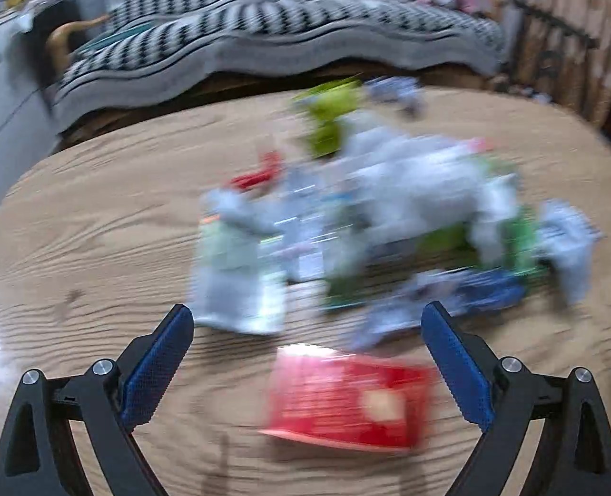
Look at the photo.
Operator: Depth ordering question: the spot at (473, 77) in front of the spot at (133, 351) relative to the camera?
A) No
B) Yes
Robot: A
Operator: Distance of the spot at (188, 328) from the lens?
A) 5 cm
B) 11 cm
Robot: B
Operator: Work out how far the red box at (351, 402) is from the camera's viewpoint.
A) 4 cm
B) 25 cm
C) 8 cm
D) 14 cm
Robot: D
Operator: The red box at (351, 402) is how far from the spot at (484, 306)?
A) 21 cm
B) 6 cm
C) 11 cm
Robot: C
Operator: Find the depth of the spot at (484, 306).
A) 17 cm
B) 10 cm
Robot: A
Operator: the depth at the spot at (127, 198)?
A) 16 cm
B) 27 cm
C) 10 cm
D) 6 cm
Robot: B
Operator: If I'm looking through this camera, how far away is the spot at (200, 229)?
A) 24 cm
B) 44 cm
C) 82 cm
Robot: A
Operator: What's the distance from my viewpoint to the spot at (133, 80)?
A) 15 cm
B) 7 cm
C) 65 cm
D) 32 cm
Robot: C
